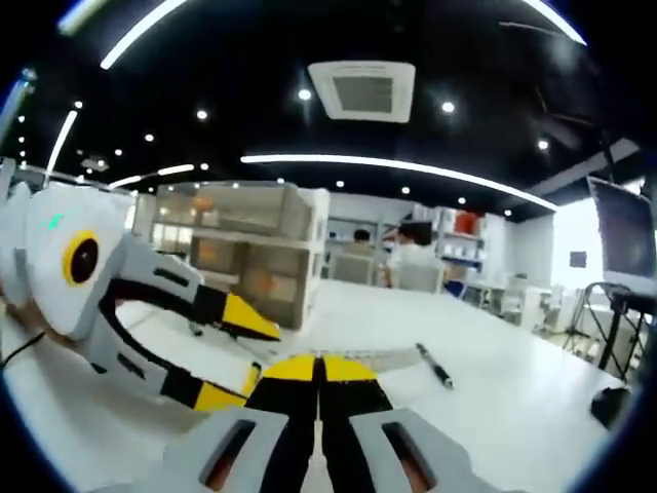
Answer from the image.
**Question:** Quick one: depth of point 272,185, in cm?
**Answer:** 22.0 cm or so.

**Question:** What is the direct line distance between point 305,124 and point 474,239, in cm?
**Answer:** Looks like 452.4 cm.

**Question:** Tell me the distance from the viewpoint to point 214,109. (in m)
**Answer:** Around 2.310 m.

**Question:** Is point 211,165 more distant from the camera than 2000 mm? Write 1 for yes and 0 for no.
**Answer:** 1

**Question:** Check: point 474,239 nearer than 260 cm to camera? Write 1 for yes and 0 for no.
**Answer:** 0

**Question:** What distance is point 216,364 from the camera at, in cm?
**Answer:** Somewhere near 19.8 cm.

